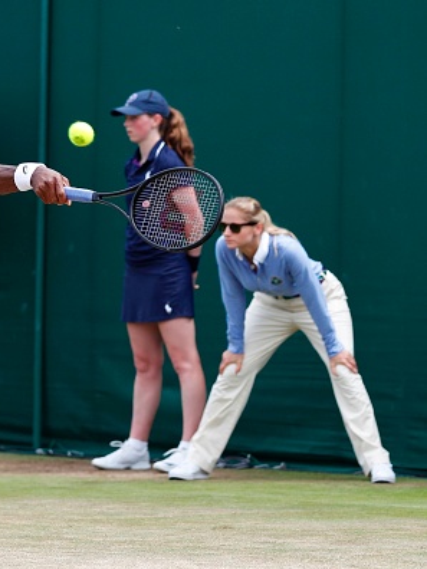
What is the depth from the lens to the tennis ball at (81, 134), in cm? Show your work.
Opposite edges: (67, 134), (95, 134)
True size across the line of sight: about 13.6 cm
Apparent size = 95 - 67 = 28 px
Focal length: about 3230 px
Distance = focal length * true size / apparent size = 3230 * 13.6 / 28 = 1568.9 cm
